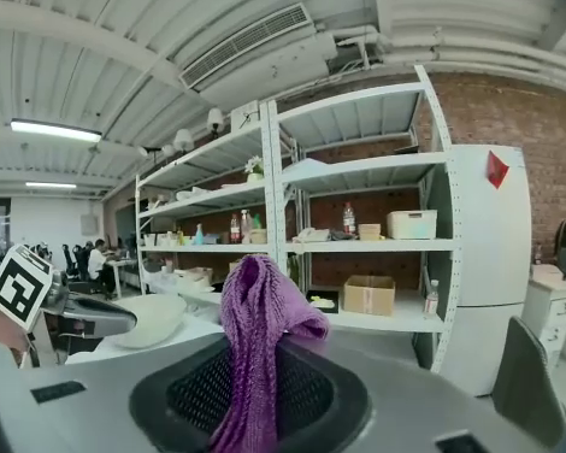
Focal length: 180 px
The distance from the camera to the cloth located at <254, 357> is 0.08 meters.
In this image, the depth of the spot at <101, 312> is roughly 0.15 meters.
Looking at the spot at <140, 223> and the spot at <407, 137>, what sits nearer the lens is the spot at <407, 137>.
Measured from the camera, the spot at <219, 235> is 1.43 meters away.
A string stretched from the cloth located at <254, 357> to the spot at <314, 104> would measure 1.28 meters.
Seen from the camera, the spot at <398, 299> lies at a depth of 1.14 meters.
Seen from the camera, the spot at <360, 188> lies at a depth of 1.51 meters.
